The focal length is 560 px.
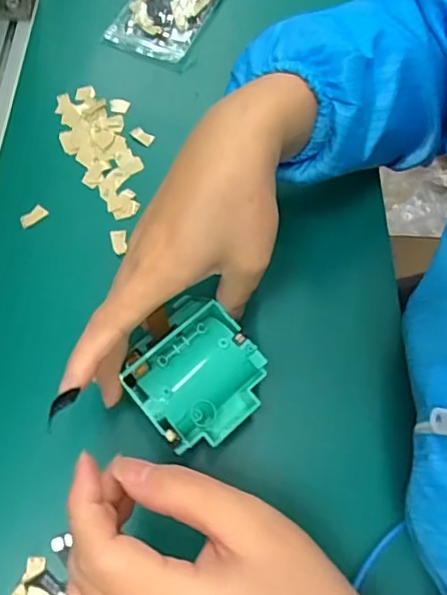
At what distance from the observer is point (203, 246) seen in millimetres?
285

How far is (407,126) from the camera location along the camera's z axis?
35.9 centimetres

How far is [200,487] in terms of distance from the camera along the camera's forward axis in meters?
0.249

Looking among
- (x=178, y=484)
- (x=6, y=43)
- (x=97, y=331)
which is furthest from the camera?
(x=6, y=43)

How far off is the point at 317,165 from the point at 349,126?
0.031 meters

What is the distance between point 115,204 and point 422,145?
0.721 feet

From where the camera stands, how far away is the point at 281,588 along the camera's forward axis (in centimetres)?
23.0

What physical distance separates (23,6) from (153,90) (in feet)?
0.496

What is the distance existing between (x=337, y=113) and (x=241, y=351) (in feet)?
0.477

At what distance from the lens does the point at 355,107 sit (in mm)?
303

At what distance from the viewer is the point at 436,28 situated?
336mm

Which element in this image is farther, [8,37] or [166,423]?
[8,37]

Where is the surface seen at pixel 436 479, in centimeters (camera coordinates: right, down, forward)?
(9.1, 7.7, 26.3)

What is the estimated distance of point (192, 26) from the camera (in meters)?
0.466

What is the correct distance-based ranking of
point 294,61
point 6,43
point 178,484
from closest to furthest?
1. point 178,484
2. point 294,61
3. point 6,43

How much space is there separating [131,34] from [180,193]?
0.874 ft

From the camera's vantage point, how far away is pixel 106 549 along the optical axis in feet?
0.716

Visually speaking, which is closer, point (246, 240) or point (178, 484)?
point (178, 484)

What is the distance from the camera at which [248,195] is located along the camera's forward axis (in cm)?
28.2

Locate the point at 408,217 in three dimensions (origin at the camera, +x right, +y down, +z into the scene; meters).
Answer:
(0.334, -0.148, 1.040)

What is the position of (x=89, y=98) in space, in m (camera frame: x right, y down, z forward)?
(-0.111, -0.165, 0.442)

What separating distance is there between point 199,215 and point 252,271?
0.041 metres
